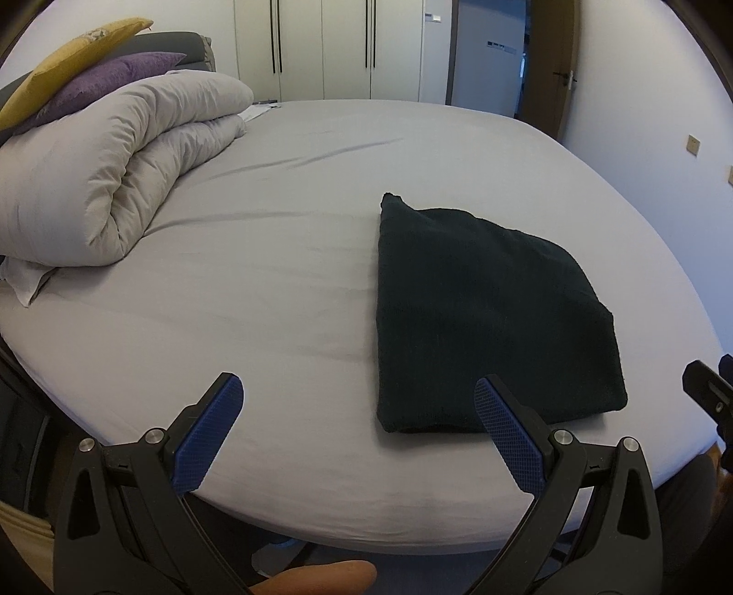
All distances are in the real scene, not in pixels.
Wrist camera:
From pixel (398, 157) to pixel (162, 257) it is 0.478 m.
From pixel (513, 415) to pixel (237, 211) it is 0.429 m.
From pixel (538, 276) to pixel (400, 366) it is 0.200 m.
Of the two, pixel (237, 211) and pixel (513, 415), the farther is pixel (237, 211).
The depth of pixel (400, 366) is 0.208 m.
